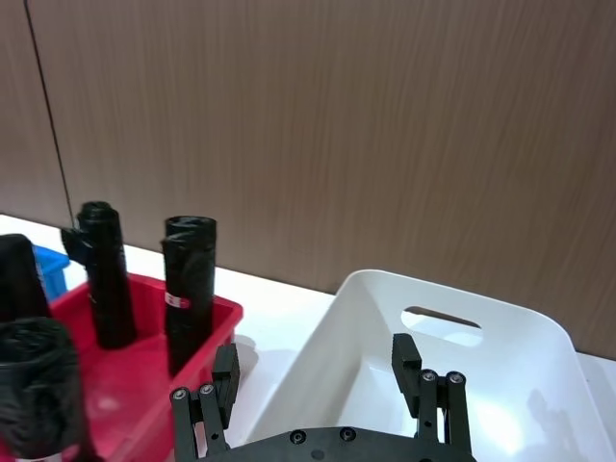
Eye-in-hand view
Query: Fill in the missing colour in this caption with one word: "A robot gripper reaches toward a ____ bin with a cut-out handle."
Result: White
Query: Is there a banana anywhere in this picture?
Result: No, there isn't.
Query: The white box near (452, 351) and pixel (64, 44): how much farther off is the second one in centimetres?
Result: 13.4
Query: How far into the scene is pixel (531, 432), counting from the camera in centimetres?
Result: 33.0
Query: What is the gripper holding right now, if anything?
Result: The gripper isn't holding anything; its jaws are open and empty.
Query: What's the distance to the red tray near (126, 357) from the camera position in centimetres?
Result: 40.3
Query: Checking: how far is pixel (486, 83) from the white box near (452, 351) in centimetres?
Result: 28.0
